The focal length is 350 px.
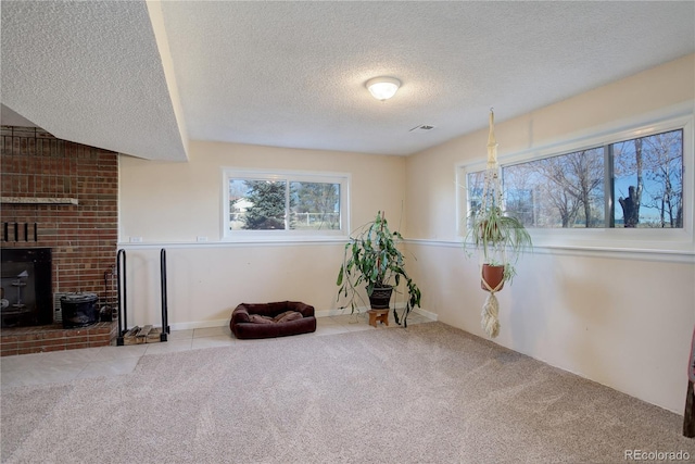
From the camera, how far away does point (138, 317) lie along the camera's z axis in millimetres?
3957

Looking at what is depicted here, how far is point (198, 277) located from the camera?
13.6ft

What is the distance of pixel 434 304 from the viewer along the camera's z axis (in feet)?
14.7

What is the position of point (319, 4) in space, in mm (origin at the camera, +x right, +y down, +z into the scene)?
(-131, -1072, 1640)

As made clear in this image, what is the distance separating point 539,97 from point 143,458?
3.57 m

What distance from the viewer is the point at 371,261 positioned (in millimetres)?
4129

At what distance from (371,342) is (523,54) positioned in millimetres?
2773

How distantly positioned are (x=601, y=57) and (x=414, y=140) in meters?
2.17

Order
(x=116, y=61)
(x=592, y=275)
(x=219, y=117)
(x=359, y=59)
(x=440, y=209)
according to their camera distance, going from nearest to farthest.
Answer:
(x=116, y=61) < (x=359, y=59) < (x=592, y=275) < (x=219, y=117) < (x=440, y=209)

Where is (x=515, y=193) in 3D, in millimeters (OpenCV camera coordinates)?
(1676, -380, 3467)

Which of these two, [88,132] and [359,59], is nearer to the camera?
[359,59]

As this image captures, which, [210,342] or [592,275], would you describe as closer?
[592,275]

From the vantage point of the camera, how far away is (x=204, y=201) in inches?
165

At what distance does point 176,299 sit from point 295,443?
283 centimetres

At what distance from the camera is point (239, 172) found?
4.38 metres

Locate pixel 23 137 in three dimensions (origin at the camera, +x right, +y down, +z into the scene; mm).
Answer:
(-3293, -960, 3525)

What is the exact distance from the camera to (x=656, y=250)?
7.45 ft

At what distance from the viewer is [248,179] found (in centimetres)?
448

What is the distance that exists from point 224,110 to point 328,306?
2.79 metres

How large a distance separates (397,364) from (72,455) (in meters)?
2.19

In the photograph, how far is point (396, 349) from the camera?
3352 mm

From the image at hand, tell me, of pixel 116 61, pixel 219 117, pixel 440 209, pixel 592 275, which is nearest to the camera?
pixel 116 61
